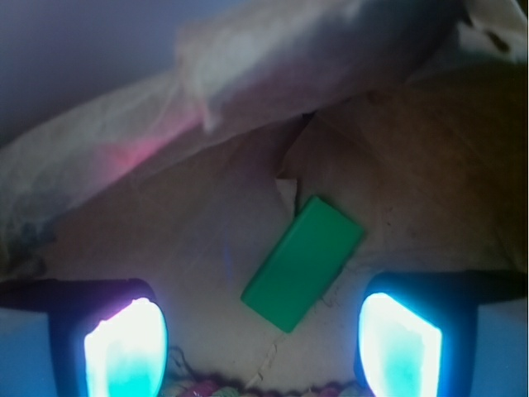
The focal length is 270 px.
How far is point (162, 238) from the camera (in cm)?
14.0
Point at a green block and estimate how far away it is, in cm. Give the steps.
Pixel: (320, 240)
Edges: (265, 318), (340, 213)
Size in pixels = √((340 − 265)² + (318 − 213)²) = 129 px
True size ≈ 6.0 cm
Depth = focal length × true size ÷ size in pixels = 270 × 6.0 ÷ 129 = 12.6 cm
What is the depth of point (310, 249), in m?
0.126
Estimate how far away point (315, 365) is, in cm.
13.6
